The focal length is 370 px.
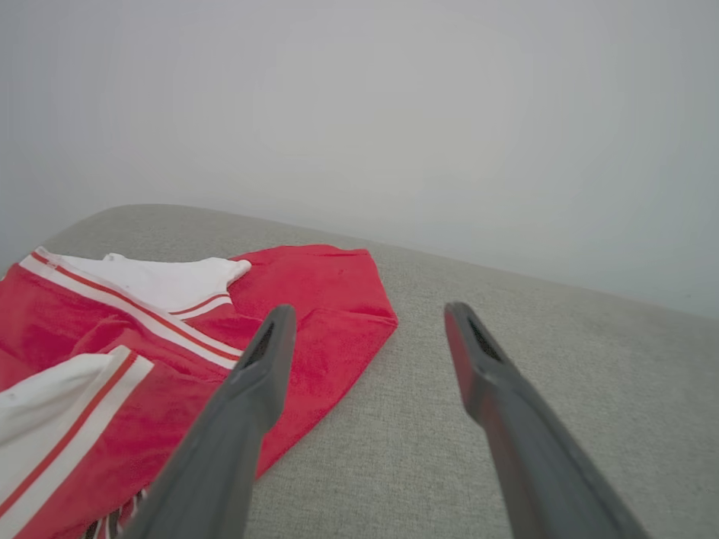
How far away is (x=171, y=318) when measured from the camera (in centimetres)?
25.5

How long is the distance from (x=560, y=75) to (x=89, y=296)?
549 millimetres

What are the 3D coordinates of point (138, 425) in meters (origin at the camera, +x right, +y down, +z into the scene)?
(-0.107, 0.076, 0.186)

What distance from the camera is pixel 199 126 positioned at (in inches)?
20.99

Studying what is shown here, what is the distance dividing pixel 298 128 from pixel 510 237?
35.6cm

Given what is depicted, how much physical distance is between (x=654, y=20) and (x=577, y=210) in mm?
251

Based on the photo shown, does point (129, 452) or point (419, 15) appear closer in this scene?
point (129, 452)

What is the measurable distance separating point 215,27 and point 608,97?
51.0 centimetres

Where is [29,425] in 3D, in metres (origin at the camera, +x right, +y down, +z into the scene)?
(-0.146, 0.069, 0.167)

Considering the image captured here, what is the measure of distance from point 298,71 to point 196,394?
0.431 m

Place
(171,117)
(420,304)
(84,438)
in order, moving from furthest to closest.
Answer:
(171,117), (420,304), (84,438)

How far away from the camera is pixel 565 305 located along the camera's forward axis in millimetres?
412

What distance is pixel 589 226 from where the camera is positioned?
0.562 meters

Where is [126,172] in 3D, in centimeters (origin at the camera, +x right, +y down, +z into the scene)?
(-36.3, -15.2, 59.0)

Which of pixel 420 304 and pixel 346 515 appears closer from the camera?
pixel 346 515

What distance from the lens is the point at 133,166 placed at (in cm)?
58.2

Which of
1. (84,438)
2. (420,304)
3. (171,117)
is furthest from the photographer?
(171,117)

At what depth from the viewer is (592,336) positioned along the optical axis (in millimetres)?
369

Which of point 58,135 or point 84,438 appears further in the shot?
point 58,135

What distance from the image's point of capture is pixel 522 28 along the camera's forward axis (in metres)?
0.436

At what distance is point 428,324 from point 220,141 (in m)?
0.405

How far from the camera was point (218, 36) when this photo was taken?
46.7 centimetres

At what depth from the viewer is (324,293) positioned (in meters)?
0.327
